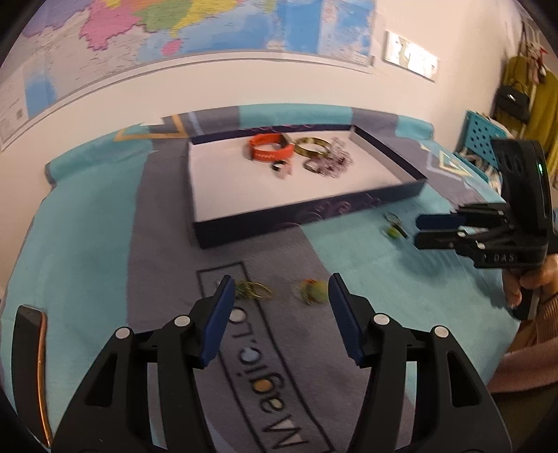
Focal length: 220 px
Of the two, pixel column 227, row 350 and pixel column 239, row 288, which one is farther back? pixel column 239, row 288
What depth does the camera see pixel column 349, row 269 at? Roughly is fine. around 0.17 m
Pixel column 384, row 110 vs pixel column 355, row 221: is the first one nearer the camera? (yes/no) no
How far does pixel column 272, row 380 lie from the point of view of this shot? Roughly is fine. around 0.11 m
